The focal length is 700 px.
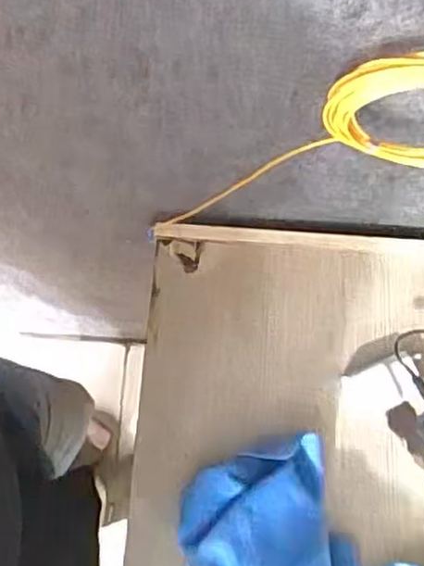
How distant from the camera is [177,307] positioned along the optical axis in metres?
0.617

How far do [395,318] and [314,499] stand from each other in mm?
166

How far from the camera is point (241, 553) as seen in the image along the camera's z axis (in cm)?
51.4

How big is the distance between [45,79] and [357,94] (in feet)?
0.601

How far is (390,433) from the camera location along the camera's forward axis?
1.912 ft

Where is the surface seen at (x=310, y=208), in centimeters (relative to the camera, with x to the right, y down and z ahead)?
(8.4, -6.5, 59.5)

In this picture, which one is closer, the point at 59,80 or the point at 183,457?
the point at 59,80

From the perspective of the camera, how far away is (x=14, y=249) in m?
0.789

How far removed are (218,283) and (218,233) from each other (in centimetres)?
4.3

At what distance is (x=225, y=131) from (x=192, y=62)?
82 mm

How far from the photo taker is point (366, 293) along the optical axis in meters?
0.604

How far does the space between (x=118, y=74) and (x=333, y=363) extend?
32.0 cm

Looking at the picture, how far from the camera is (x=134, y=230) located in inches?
26.87

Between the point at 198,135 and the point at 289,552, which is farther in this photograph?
the point at 289,552

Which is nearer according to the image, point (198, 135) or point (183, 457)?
point (198, 135)

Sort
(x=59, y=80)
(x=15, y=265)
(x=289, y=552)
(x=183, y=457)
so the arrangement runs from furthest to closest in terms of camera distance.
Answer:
(x=15, y=265) > (x=183, y=457) > (x=289, y=552) > (x=59, y=80)

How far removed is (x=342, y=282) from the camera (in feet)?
1.991

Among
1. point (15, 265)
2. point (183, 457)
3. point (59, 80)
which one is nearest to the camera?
point (59, 80)

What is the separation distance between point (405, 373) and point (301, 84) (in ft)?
0.928

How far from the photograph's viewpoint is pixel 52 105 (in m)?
0.428

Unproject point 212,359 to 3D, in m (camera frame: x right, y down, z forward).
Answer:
(0.000, 0.063, 0.609)

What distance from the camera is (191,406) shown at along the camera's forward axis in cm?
59.8

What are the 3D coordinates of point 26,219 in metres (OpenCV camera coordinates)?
(-0.179, -0.063, 0.669)
